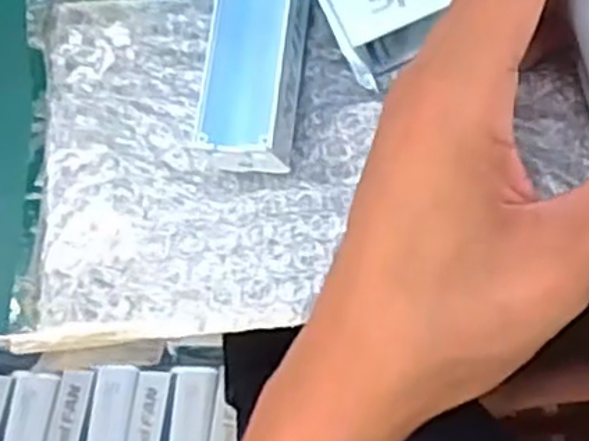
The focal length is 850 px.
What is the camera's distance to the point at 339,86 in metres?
0.30

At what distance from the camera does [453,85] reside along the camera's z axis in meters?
0.22

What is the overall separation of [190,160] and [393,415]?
0.400 ft

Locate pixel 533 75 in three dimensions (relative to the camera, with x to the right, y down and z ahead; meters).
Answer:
(0.084, -0.051, 0.289)

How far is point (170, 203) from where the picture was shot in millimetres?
308

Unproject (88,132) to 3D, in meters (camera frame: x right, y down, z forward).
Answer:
(-0.069, -0.032, 0.320)

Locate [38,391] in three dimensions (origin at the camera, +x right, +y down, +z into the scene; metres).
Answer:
(-0.198, 0.135, 0.788)

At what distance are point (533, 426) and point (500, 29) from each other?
78.6 centimetres

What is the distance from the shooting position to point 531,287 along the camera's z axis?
218 mm

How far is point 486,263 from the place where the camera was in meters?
0.22

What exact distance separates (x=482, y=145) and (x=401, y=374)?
63mm

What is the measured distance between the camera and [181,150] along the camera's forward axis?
0.31 meters

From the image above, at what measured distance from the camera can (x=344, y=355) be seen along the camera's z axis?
23.8 cm

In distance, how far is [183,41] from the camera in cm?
32.0

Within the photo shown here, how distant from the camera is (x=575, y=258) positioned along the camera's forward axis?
21.9 cm

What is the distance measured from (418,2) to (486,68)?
7.0 centimetres

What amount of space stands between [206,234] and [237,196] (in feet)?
0.05

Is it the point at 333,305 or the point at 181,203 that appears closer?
the point at 333,305

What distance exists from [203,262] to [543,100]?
0.13 meters

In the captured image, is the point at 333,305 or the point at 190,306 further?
the point at 190,306
